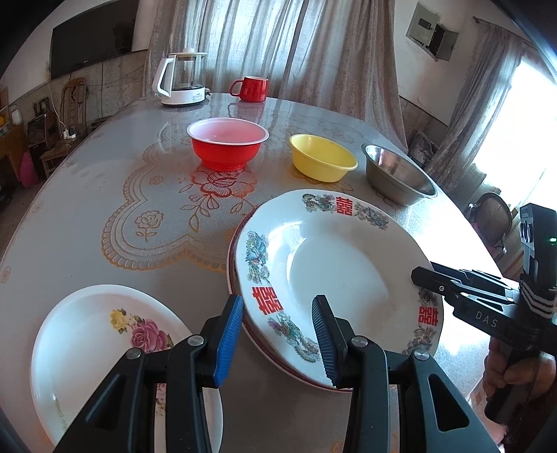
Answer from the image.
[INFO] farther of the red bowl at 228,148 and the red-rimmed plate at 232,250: the red bowl
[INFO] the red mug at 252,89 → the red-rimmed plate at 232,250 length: 0.64 meters
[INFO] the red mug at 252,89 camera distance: 0.55 meters
